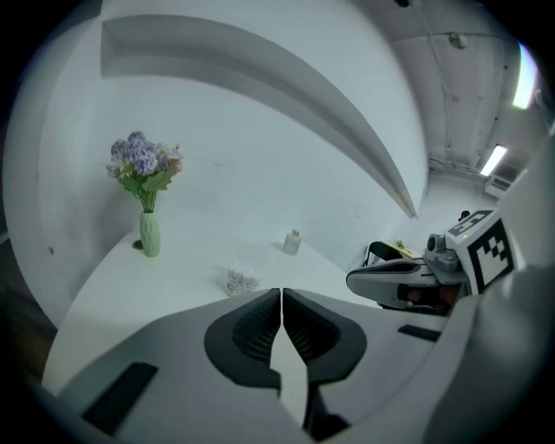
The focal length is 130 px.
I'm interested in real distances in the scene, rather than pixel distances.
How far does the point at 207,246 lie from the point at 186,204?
0.174 metres

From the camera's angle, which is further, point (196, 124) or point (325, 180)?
point (325, 180)

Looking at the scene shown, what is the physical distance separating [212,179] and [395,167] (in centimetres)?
132.2

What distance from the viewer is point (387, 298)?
0.104m

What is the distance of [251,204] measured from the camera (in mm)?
536

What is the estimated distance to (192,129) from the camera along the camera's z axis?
0.337m

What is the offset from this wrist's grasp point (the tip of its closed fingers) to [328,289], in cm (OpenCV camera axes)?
(14.7, 15.1, 26.7)

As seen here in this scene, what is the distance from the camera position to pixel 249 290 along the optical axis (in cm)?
24.6

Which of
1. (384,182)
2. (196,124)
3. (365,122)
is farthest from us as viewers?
(384,182)

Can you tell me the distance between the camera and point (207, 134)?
0.367 meters

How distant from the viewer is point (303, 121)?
0.507m

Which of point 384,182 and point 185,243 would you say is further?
point 384,182

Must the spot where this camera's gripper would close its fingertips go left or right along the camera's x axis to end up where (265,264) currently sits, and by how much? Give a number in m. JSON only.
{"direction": "left", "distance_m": 0.053}

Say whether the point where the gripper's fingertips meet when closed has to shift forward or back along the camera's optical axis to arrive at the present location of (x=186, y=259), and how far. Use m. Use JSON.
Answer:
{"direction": "forward", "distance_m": 0.221}

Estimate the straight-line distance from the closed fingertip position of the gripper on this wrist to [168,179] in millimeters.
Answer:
331

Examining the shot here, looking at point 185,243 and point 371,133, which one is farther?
point 371,133

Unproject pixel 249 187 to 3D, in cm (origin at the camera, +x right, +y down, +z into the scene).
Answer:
(-12.0, -15.0, 50.9)

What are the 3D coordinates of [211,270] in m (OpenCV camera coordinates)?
(-0.189, 0.126, 0.329)

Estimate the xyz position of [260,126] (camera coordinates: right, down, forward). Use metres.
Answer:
(-0.073, -0.387, 0.439)

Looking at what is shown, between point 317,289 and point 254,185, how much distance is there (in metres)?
0.446

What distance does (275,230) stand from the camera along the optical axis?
63.8cm

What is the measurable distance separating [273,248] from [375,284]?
463mm

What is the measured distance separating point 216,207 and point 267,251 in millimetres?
265

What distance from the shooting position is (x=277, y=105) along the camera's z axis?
43.0 centimetres

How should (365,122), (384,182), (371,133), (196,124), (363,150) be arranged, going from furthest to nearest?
1. (384,182)
2. (363,150)
3. (371,133)
4. (365,122)
5. (196,124)

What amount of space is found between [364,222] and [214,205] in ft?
3.989

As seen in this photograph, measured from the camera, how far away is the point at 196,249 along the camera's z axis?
1.285ft
